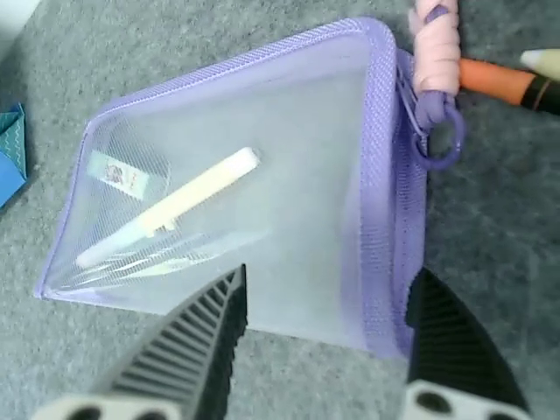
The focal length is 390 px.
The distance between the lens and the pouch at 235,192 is 201 mm.
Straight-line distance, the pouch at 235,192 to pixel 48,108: 213 mm.
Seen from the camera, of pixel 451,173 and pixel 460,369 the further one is pixel 451,173.
